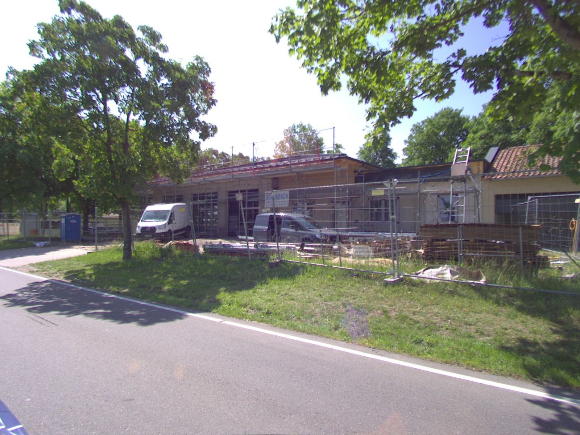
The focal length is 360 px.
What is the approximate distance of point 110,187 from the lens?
12.1 meters

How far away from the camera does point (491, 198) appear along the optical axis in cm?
1807

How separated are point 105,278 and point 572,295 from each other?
10.6 metres

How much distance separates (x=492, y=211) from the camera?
59.2 ft

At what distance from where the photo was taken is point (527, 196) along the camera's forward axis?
17601mm

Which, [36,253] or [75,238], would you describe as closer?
[36,253]

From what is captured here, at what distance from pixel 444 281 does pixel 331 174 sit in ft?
56.3

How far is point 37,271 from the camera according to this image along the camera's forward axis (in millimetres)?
12395

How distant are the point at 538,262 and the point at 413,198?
13.5 metres

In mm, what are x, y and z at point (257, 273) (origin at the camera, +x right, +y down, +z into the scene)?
(-806, 1333, 8865)

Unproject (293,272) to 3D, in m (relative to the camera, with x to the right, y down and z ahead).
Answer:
(0.07, 1.27, 8.59)

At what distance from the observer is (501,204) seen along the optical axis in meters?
18.1

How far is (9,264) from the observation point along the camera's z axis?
46.7 feet

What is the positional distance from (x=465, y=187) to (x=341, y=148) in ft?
146

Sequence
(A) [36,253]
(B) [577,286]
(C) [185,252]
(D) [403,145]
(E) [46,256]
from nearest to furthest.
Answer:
1. (B) [577,286]
2. (C) [185,252]
3. (E) [46,256]
4. (A) [36,253]
5. (D) [403,145]

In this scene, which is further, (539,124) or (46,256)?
(539,124)

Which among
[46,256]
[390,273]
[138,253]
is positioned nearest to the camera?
[390,273]

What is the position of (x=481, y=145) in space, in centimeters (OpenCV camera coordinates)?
(1762, -648, 3418)

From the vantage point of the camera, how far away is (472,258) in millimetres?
7596

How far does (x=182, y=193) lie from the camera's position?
3201 cm

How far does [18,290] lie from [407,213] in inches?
705

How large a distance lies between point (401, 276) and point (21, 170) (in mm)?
27483
